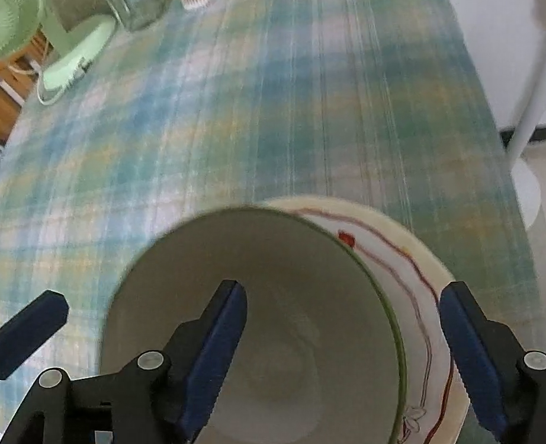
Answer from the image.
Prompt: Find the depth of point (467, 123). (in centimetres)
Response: Approx. 26.3cm

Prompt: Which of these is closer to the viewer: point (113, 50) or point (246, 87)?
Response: Point (246, 87)

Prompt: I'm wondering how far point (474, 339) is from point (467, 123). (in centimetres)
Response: Approx. 24.2cm

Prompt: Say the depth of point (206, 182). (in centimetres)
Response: Approx. 32.5cm

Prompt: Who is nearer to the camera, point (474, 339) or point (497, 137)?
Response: Point (474, 339)

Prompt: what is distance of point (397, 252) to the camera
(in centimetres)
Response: Approx. 19.3cm

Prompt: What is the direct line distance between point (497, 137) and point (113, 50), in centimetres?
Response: Approx. 54.4cm

